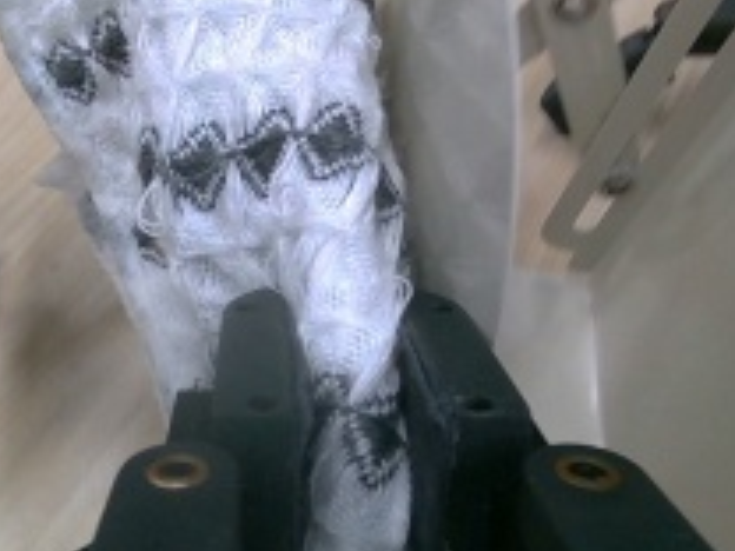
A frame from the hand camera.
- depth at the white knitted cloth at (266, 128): 0.098 metres.
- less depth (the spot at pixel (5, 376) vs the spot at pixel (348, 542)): The spot at pixel (348, 542).
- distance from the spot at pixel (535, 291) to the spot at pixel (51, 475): 0.158 metres.
